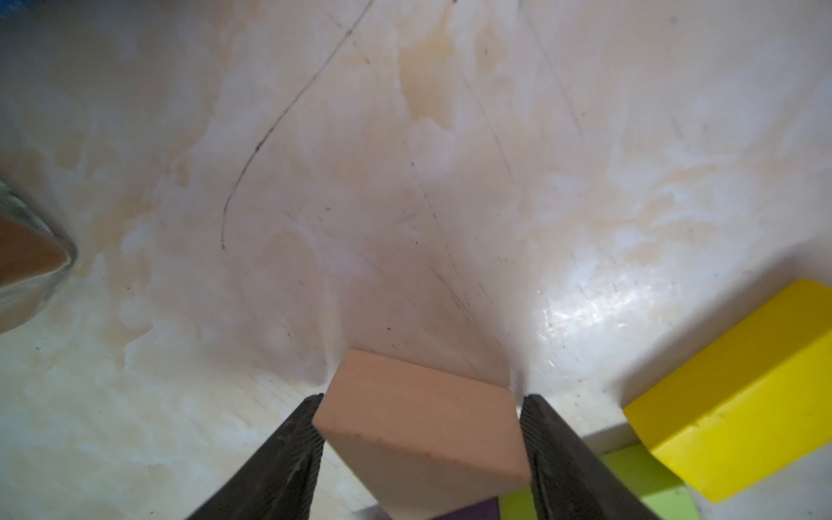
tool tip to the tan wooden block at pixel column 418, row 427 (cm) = 1.7
